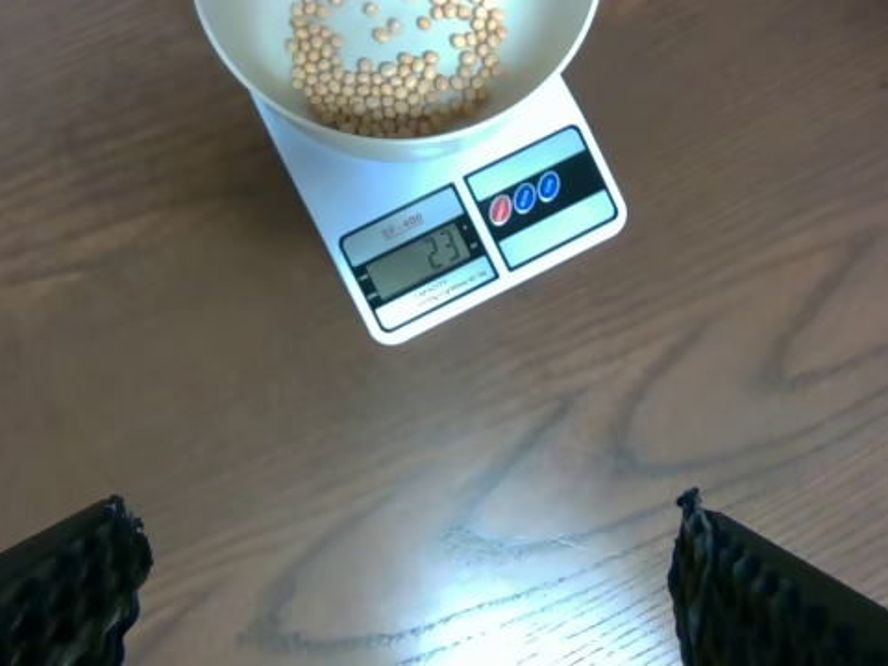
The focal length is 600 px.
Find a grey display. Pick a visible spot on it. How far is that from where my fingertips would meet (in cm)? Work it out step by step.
Where the fingertips would meet: at (410, 546), depth ~ 9.5 cm
Grey display: at (437, 252), depth ~ 31.2 cm
Ahead = object depth - fingertip depth = 31.2 - 9.5 = 21.7 cm
Right of the fingertips ~ 1.2 cm
Down from the fingertips ~ -7.6 cm
Total distance = sqrt(ahead**2 + right**2 + down**2) = sqrt(21.7**2 + 1.2**2 + (-7.6)**2) = 23.0 cm
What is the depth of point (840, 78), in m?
0.344
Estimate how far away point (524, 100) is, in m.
0.228
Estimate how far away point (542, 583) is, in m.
0.314
